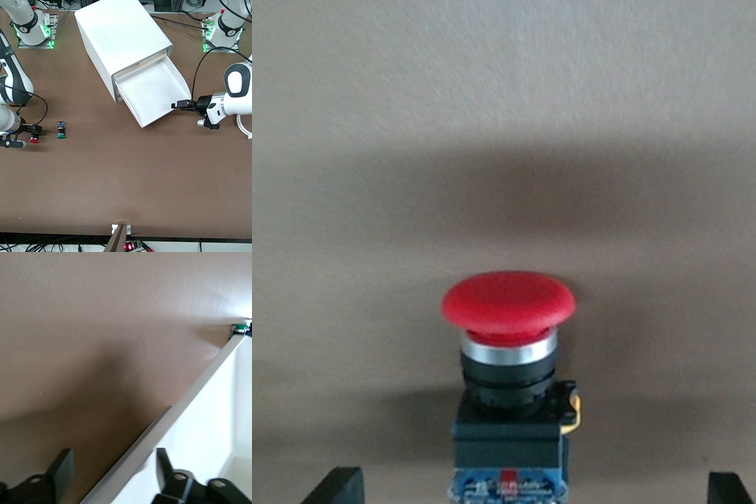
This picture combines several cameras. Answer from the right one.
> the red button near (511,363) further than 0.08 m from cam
Yes.
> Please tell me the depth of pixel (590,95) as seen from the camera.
0.176 m.
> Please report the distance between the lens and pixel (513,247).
0.191 m.
